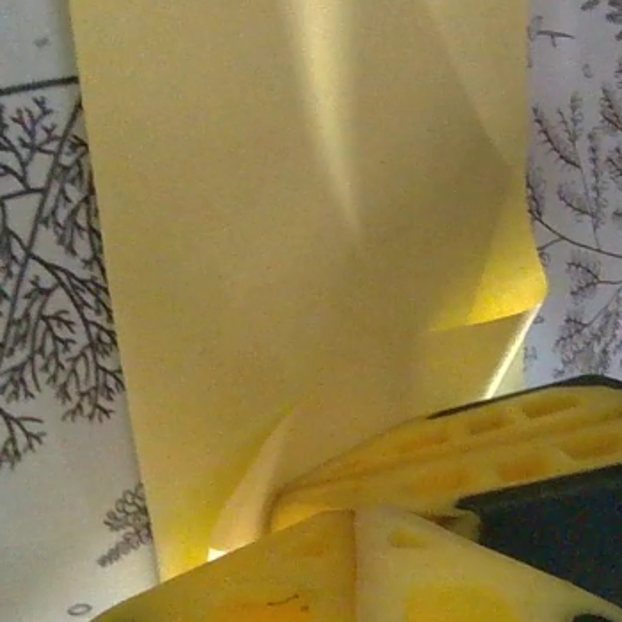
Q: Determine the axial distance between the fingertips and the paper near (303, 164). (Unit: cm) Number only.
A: 3.7
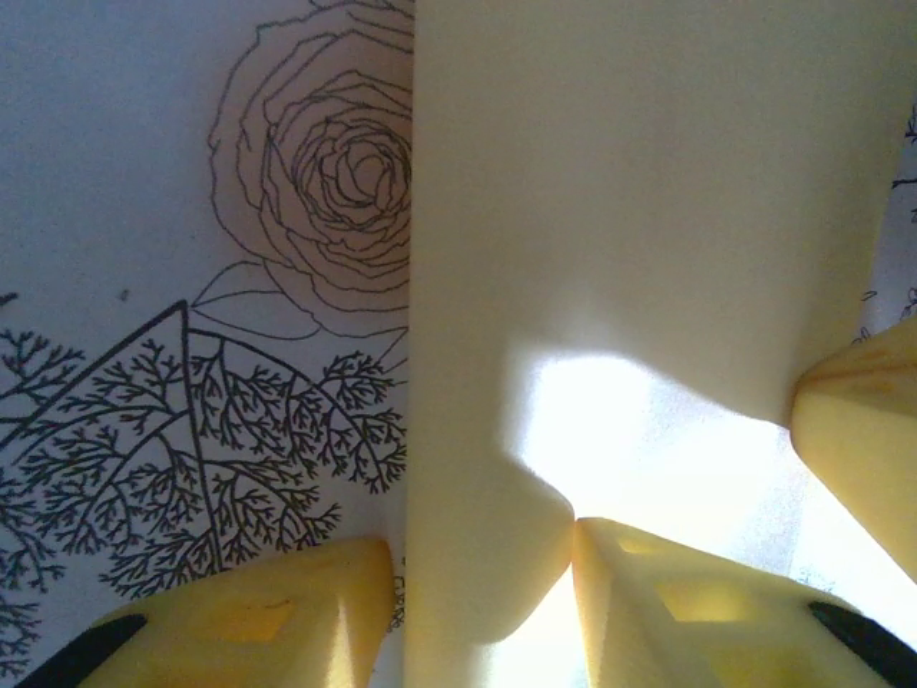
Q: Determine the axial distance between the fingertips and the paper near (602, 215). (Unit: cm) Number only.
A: 1.3
